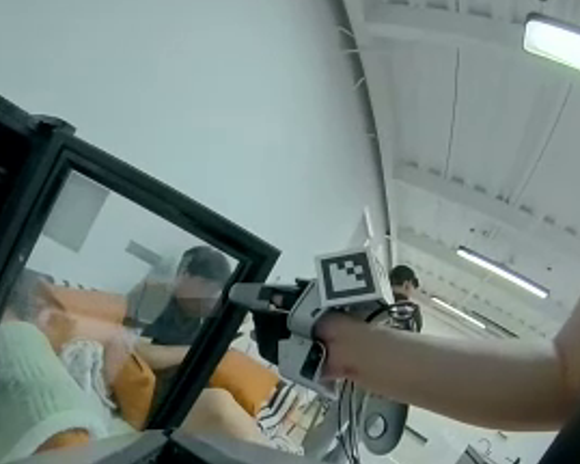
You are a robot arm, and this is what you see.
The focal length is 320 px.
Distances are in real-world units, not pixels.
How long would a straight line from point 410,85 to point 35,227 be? 112.2 inches.
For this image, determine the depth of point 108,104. 36.1 inches.
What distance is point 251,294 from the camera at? 16.0 inches.
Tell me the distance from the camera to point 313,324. 13.7 inches.
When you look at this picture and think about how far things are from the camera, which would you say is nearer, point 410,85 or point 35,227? Point 35,227.
